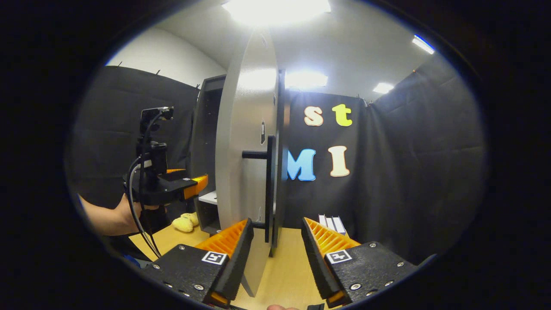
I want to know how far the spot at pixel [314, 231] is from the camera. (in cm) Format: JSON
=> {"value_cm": 10.1}
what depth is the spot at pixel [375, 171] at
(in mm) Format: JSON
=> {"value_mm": 877}
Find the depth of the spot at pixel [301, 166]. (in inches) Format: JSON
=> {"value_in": 42.5}
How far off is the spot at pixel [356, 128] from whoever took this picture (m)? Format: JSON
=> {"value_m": 1.185}
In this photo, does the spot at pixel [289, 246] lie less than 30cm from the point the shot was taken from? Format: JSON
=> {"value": false}
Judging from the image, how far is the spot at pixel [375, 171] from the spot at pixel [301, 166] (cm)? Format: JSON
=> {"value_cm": 60.9}
